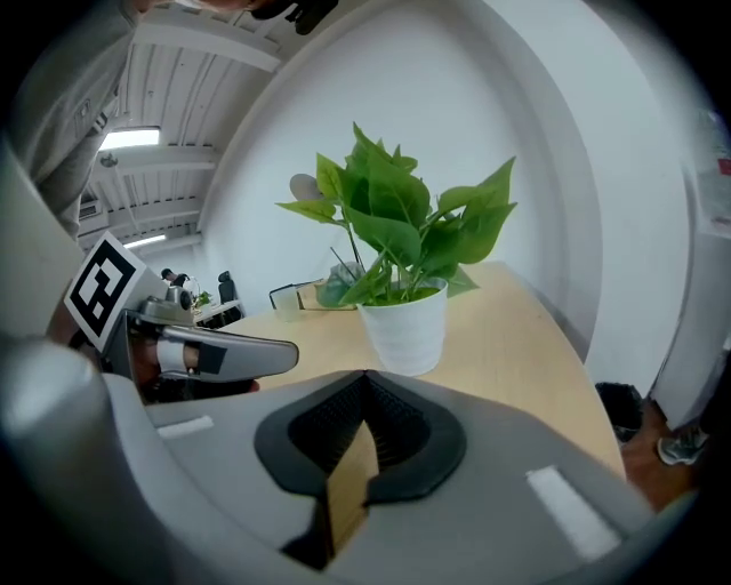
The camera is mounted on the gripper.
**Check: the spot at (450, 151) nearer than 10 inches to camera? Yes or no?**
no

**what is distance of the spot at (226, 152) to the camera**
around 55 inches

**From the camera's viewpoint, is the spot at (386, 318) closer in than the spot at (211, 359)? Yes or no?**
no

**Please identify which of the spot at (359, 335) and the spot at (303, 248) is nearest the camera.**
the spot at (359, 335)

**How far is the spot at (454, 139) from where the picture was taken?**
around 22 inches

